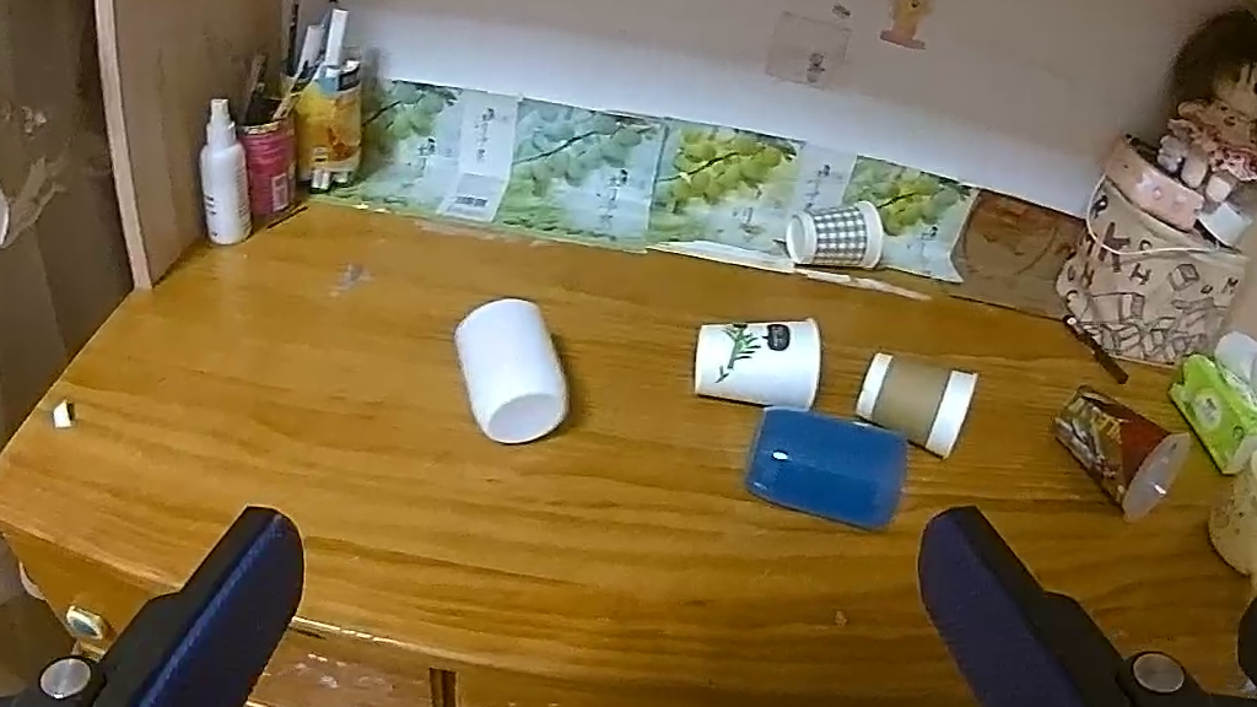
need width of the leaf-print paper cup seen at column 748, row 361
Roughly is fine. ~0.06 m.
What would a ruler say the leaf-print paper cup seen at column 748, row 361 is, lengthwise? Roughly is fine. ~0.09 m.
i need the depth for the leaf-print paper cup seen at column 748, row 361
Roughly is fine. ~0.54 m.
